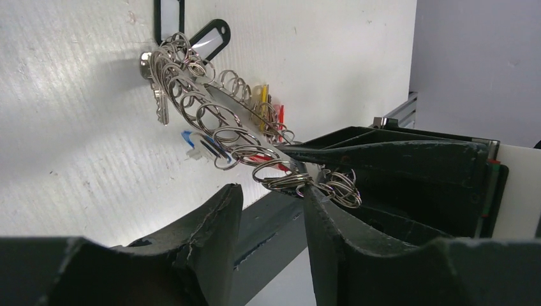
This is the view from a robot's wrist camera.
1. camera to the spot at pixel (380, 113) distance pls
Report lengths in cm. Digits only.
50.3
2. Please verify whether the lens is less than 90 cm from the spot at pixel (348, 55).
yes
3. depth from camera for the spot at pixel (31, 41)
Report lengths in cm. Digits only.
14.9
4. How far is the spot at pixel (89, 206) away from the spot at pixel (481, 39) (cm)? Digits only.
67.3
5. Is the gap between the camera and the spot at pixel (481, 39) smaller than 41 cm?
no
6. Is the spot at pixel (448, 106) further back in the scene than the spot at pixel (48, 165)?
yes
